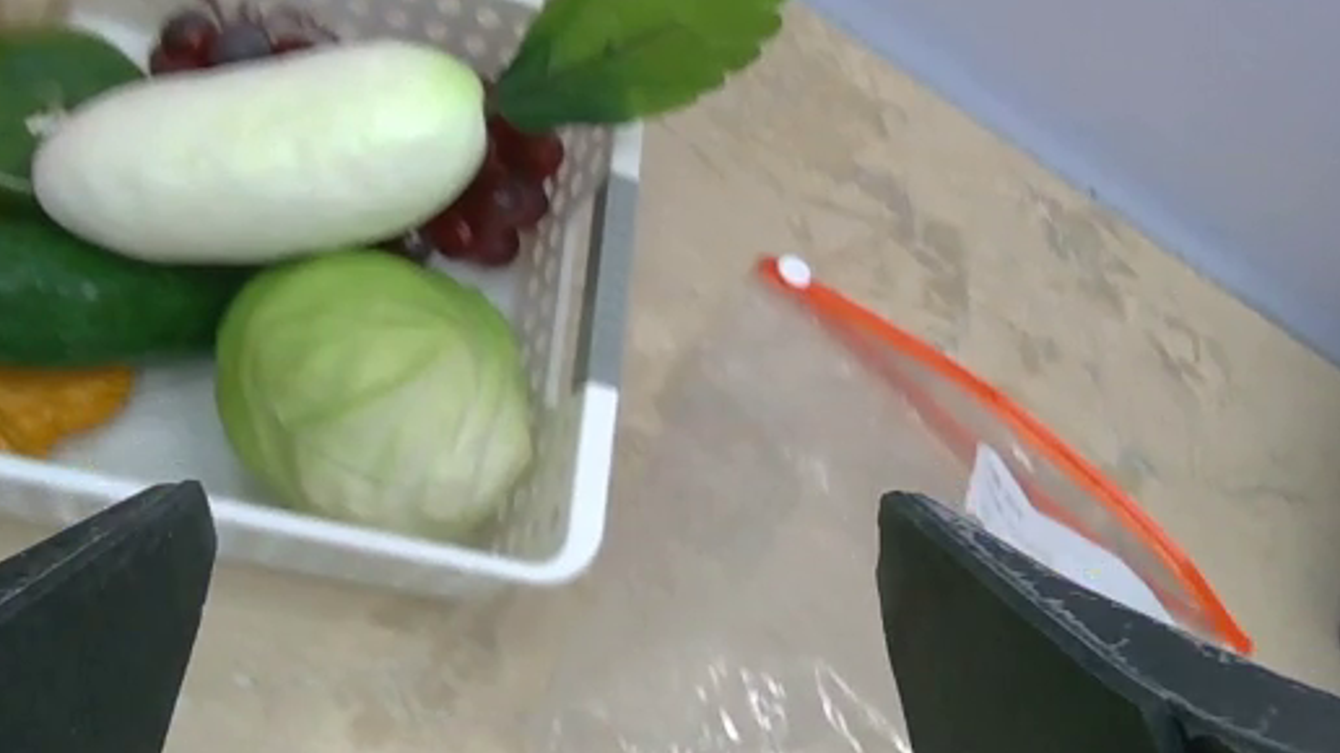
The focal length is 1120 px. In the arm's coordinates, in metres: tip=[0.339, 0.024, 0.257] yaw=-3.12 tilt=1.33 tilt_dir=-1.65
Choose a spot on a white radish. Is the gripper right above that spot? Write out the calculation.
White radish: pixel (263, 162)
Going straight down, the gripper lands at: (283, 731)
Offset right in the image: about -0.036 m
Offset up in the image: about 0.137 m
Image right, in the arm's axes = (cos(yaw), sin(yaw)) = (cos(-3.12), sin(-3.12)) = (-1.000, -0.022)
Image up, in the arm's axes = (-sin(yaw), cos(yaw)) = (0.022, -1.000)
Move = offset right * image right + offset up * image up = -0.036 * (-1.000, -0.022) + 0.137 * (0.022, -1.000) = (0.039, -0.136) m
Target = tip + move = (0.339, 0.024) + (0.039, -0.136) = (0.378, -0.112) m
Distance to move = sqrt(0.039^2 + (-0.136)^2) = 0.141 m
Lined up (within 0.02 m)? 0.141 >= 0.02, so no
